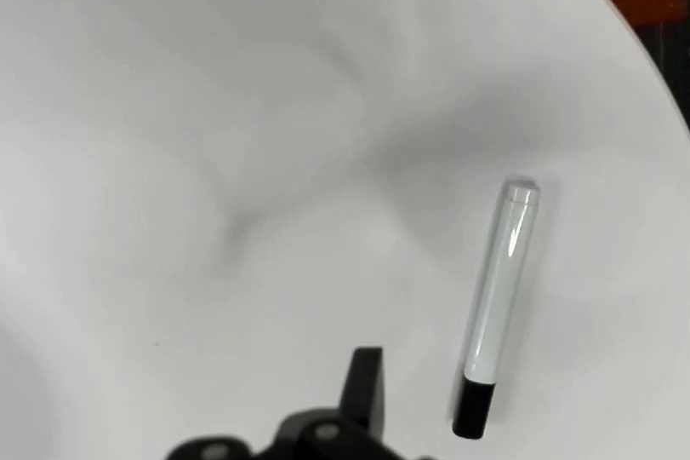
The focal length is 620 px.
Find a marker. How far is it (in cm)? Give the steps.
Position in the image: (516, 207)
Opposite edges: (466, 437), (523, 179)
Size in the image = √((523 − 466)² + (437 − 179)²) = 264 px
Real size ≈ 14.4 cm
Depth = focal length × real size ÷ size in the image = 620 × 14.4 ÷ 264 = 33.8 cm
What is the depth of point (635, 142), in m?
0.318
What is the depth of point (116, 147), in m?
0.310
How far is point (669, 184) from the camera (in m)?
0.327
